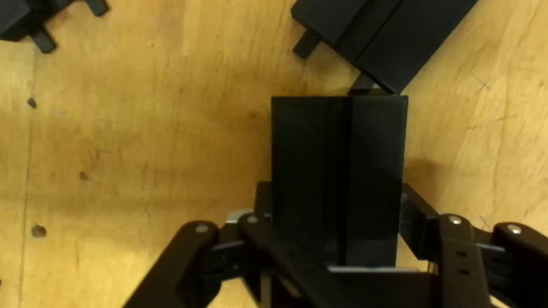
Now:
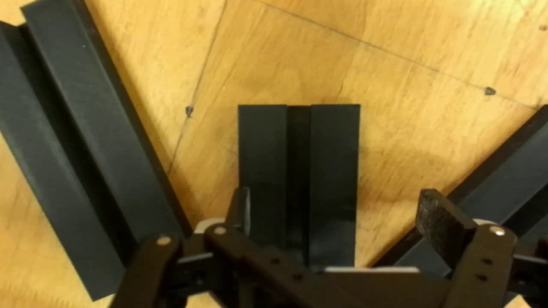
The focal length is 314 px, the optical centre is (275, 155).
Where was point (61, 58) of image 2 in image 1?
out of view
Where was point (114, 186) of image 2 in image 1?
out of view
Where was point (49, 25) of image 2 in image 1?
out of view
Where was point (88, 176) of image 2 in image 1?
out of view
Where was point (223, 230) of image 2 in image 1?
on the gripper
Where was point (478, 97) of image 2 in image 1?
out of view
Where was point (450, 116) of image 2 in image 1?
out of view
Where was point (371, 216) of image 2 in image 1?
out of view
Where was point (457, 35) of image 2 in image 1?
out of view
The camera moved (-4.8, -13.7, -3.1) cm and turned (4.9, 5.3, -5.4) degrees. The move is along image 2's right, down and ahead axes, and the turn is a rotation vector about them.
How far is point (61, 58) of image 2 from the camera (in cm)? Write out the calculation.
Same point in image 1: out of view, so can't triangulate
Estimated depth ~ 15.7 cm
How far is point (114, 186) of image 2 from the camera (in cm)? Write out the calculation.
Same point in image 1: out of view, so can't triangulate
Estimated depth ~ 16.6 cm
